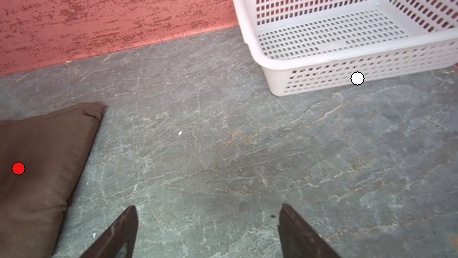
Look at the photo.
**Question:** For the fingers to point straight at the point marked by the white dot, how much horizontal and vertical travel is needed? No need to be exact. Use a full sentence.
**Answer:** Aligning the claw with the point marked by the white dot in the gripper's own frame takes 24 centimeters right and 0 centimeters up.

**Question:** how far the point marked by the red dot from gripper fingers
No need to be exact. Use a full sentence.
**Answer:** The point marked by the red dot sits 44 centimeters from the gripper's fingertips.

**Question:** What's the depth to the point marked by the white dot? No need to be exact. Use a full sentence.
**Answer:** Along the camera's viewing axis, the point marked by the white dot is 28 centimeters out.

